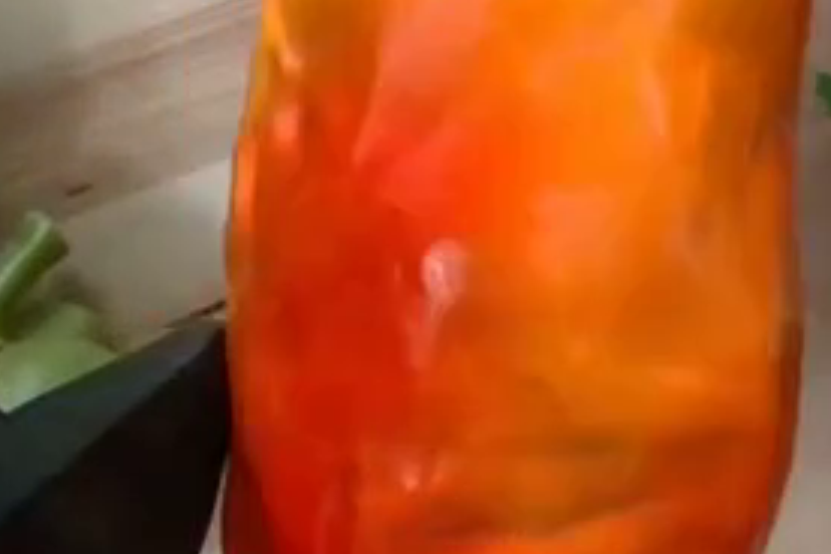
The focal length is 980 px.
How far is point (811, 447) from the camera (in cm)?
13.9
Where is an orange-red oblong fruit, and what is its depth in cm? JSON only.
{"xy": [525, 227], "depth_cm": 7.5}
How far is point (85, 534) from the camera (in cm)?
7.4
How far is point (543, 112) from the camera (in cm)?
7.5
